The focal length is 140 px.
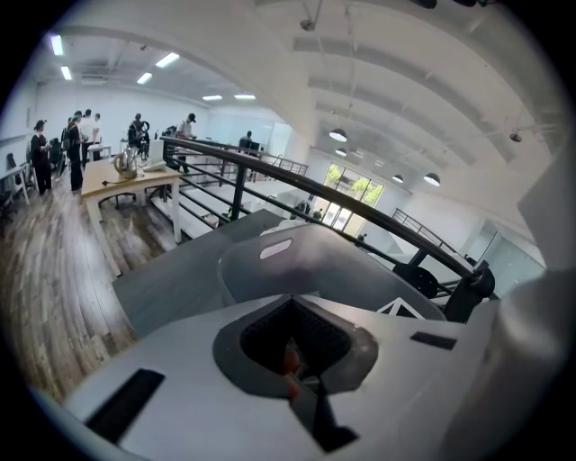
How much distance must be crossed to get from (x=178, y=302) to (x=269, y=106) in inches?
146.74

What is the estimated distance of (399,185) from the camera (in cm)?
493.2

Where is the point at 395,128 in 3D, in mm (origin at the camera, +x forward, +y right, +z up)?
(3092, 3400, 3247)

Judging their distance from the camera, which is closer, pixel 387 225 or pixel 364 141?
pixel 387 225

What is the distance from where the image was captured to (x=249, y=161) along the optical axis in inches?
34.19

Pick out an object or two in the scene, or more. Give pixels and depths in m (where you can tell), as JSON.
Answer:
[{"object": "table", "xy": [102, 177]}, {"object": "basket", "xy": [315, 266], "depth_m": 0.315}]

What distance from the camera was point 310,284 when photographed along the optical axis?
31.9 cm

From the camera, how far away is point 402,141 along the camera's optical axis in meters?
3.450

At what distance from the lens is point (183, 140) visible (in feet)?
3.368

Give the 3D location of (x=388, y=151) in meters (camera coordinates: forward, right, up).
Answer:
(4.397, 4.036, 3.175)

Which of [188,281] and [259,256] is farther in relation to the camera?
[188,281]

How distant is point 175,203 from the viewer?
1.021m

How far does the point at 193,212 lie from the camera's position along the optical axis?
4.396ft

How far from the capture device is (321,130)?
509.9 centimetres

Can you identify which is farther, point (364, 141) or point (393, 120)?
point (364, 141)

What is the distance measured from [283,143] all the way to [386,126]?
359.8 centimetres

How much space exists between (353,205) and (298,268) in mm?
612

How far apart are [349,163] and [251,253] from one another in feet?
21.323
